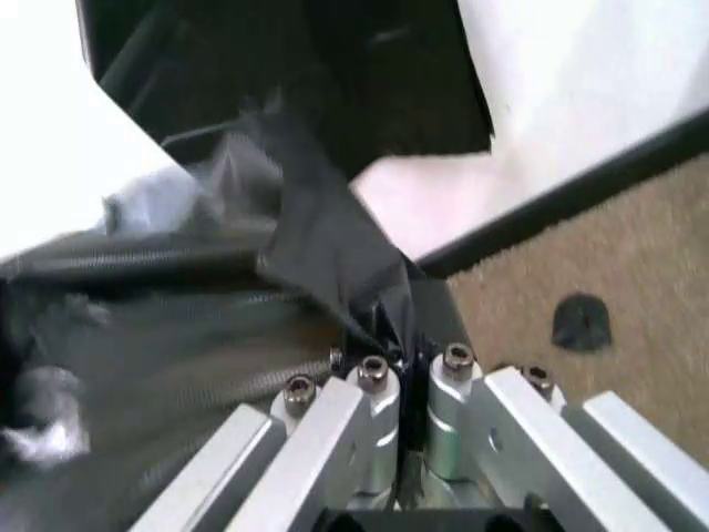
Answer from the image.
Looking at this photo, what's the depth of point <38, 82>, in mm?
360 mm
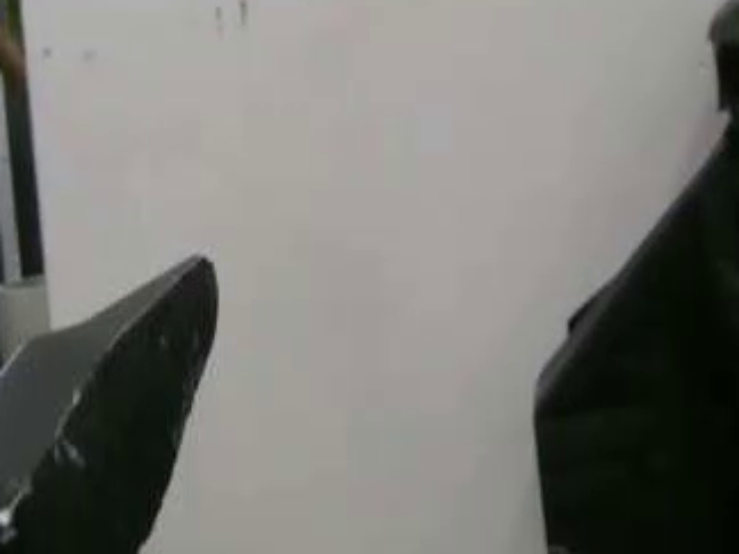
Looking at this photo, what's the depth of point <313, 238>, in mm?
606 mm
